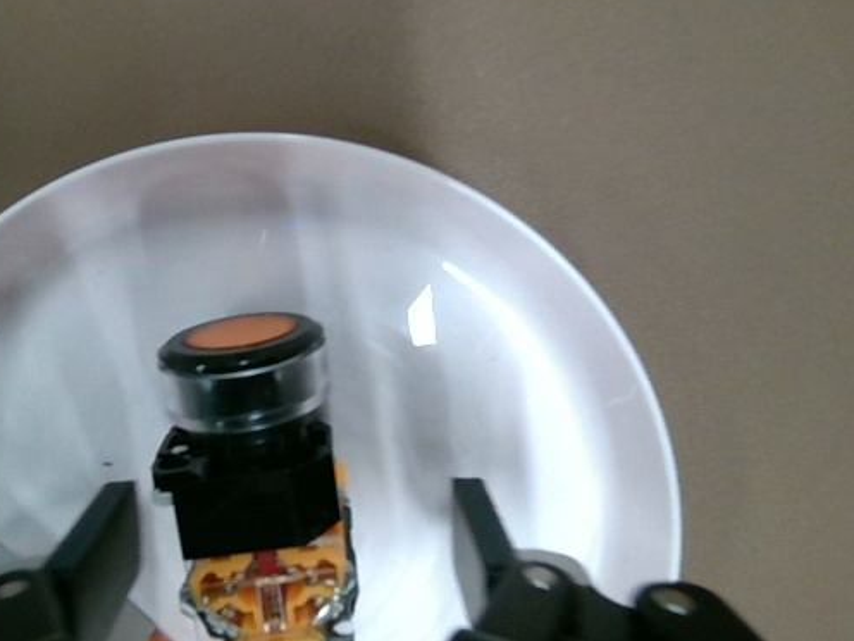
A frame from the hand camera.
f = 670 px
What vertical correction in the tool frame aligns the tool tip with the orange switch at (248, 483)? -> Up by 2 cm.
Sideways move to line up with the small pinkish-white plate at (524, 343), please. -> Right by 5 cm.
Before grasping, in my camera's picture, do I need to go up or down to point straight at the small pinkish-white plate at (524, 343)? -> Up.
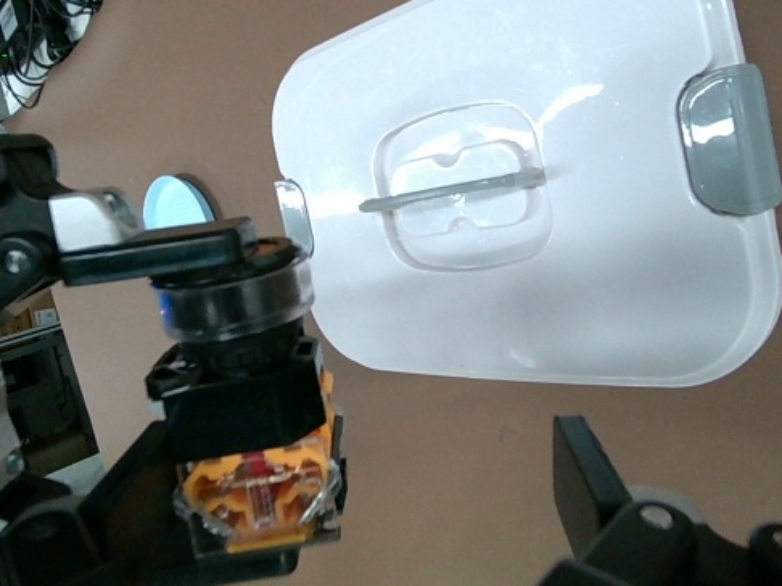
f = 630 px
Sideways move to line up with the switch at (250, 432), please. -> Left by 3 cm.
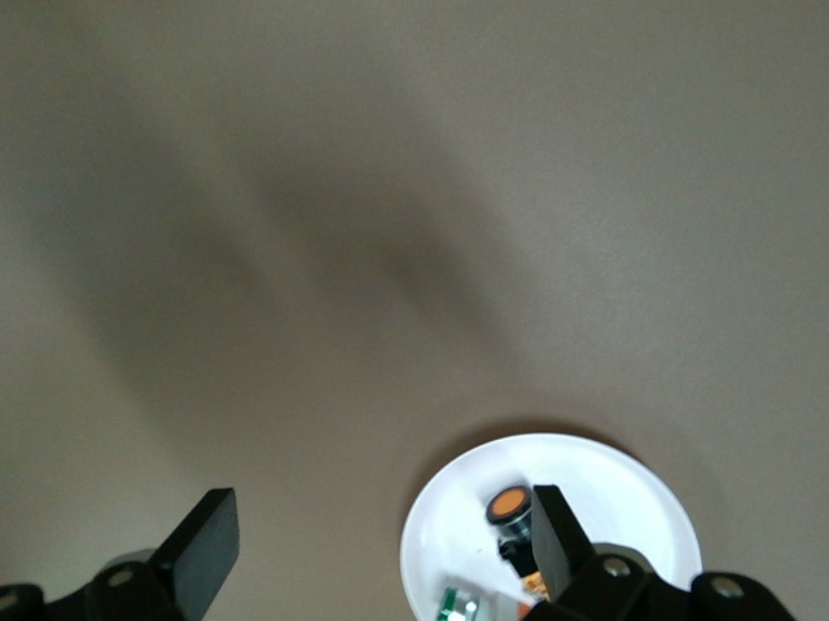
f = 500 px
Sideways move to line up with the orange switch at (509, 507), please. -> Right by 7 cm.
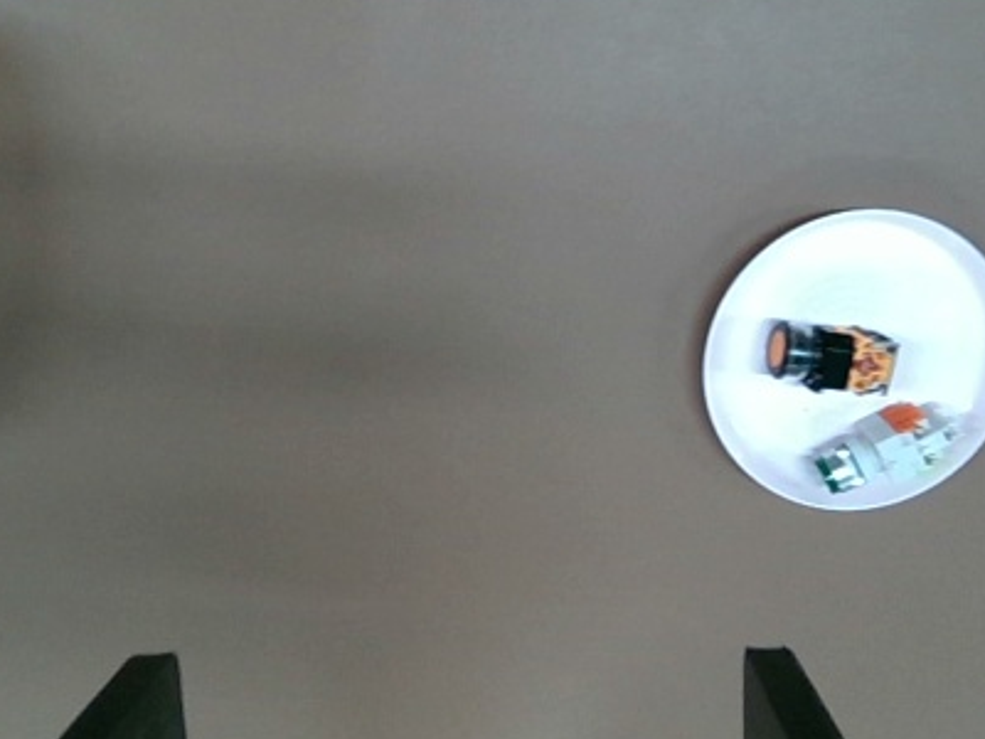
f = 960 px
Sideways move to line up with the orange switch at (833, 358), please. -> Right by 19 cm.
